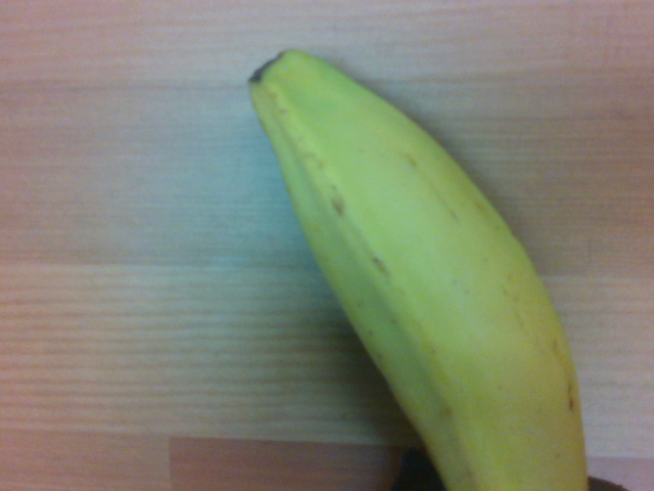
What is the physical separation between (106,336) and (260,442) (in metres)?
0.05

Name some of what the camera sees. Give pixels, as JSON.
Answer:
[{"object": "banana", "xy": [429, 306]}]

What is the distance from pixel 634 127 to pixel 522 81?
0.03 meters

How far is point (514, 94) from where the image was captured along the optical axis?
0.14m

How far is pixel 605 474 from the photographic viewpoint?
153 millimetres

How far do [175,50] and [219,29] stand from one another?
12mm

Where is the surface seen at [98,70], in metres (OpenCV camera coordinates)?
(-0.055, -0.043, 0.151)

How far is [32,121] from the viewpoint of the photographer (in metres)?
0.15

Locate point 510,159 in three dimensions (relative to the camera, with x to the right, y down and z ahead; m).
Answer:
(0.043, -0.021, 0.146)

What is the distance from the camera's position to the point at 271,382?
15.9 cm

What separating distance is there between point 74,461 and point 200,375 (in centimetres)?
4.2

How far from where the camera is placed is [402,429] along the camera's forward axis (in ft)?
0.52

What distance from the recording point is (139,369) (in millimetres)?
160

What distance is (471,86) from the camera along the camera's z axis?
0.14 meters

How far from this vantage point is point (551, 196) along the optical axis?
146 millimetres
